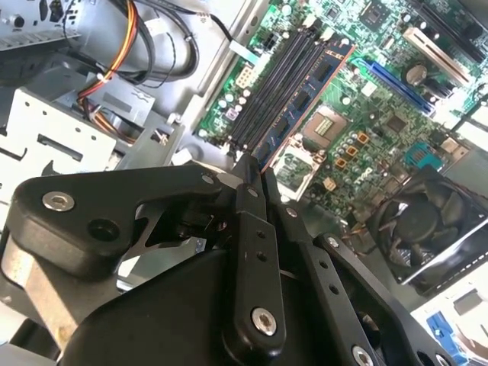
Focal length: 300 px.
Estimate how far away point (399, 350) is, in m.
0.08
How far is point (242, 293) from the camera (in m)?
0.07
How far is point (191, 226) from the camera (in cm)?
10.9
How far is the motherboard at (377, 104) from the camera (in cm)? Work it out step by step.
True size ≈ 25.3 cm
Edges: (256, 32), (462, 154)
Size in the image = √((462 − 256)² + (154 − 32)²) = 239 px
Depth = focal length × true size ÷ size in the image = 300 × 25.3 ÷ 239 = 31.8 cm
